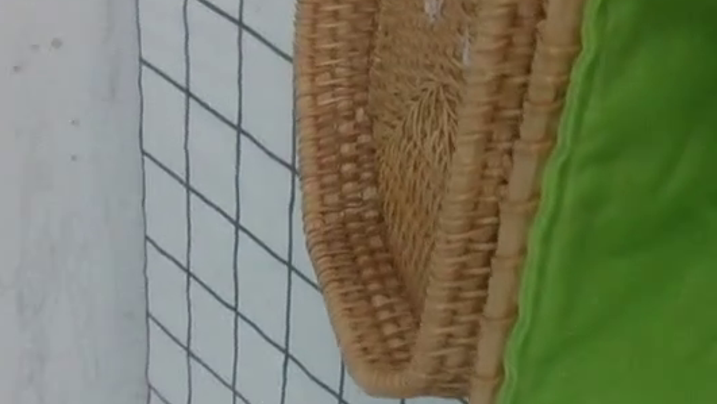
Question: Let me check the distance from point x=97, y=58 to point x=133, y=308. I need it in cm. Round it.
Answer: I get 14 cm.

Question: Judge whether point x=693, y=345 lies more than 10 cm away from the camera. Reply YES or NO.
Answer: YES

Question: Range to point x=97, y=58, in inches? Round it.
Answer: The camera is 24 in from point x=97, y=58.

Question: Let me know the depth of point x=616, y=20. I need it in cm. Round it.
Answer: About 20 cm from the camera.

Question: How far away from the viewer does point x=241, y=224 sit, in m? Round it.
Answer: Approximately 0.58 m.

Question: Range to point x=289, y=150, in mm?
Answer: The depth is 528 mm.

